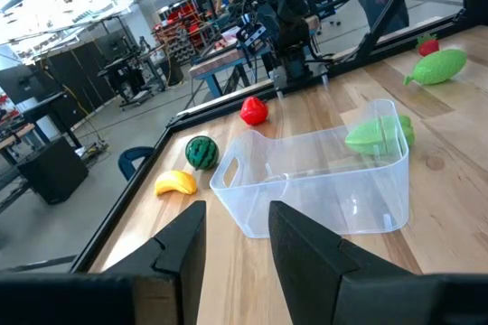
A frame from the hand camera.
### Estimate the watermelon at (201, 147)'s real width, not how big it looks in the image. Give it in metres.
Best guess: 0.059 metres.

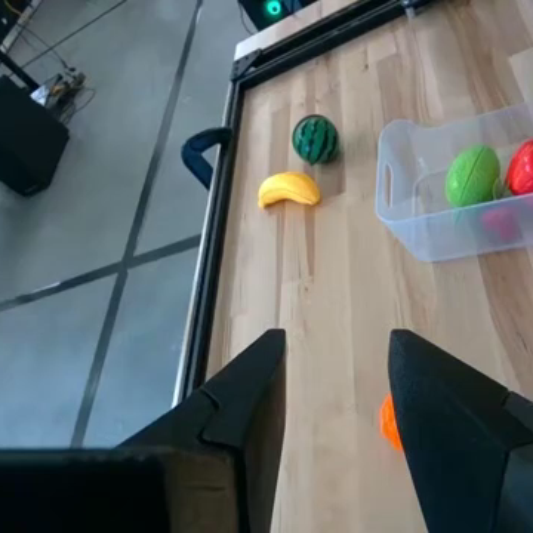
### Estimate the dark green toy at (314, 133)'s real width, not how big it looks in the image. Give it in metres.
Best guess: 0.059 metres.

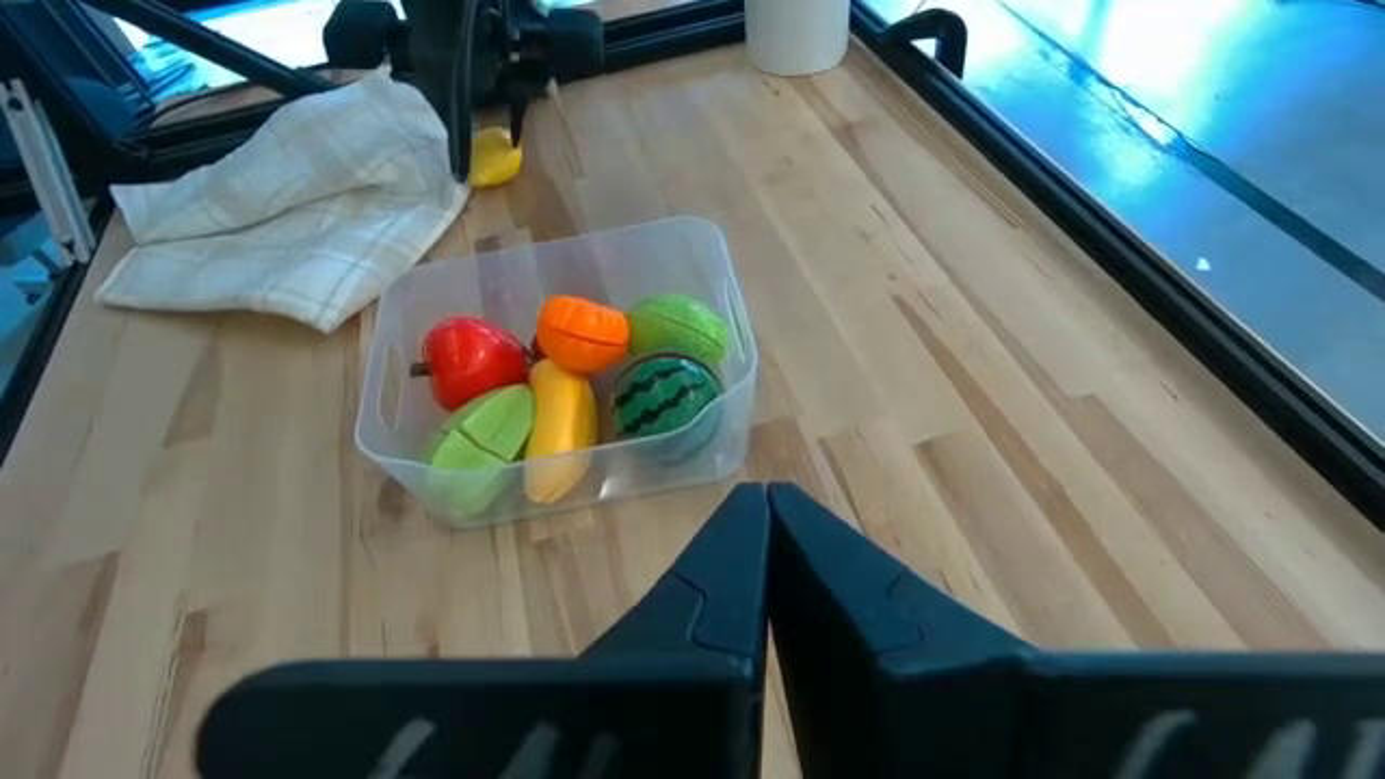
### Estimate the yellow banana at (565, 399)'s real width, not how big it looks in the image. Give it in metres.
Best guess: 0.032 metres.

